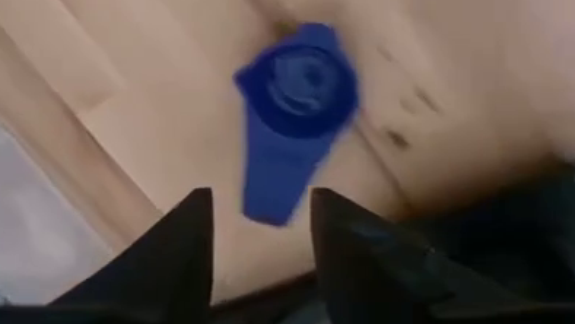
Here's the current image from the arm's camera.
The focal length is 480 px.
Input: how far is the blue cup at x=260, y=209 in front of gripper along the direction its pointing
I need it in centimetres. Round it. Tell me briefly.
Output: 14 centimetres forward.
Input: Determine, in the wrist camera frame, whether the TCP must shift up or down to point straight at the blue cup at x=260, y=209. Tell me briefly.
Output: Needs to go down.
